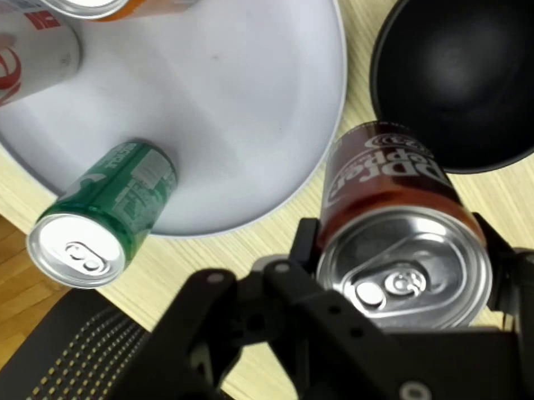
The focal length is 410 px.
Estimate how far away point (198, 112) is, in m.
0.30
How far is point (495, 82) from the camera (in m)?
0.27
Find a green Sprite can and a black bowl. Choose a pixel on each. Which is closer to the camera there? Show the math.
Green Sprite can: at (113, 204), depth ≈ 24.3 cm
Black bowl: at (483, 80), depth ≈ 27.5 cm
Compare the depths: 24.3 < 27.5
Answer: green Sprite can
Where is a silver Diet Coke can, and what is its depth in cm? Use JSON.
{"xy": [23, 63], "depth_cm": 22.8}
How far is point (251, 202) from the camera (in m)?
0.33
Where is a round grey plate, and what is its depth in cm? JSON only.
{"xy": [241, 108], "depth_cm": 29.9}
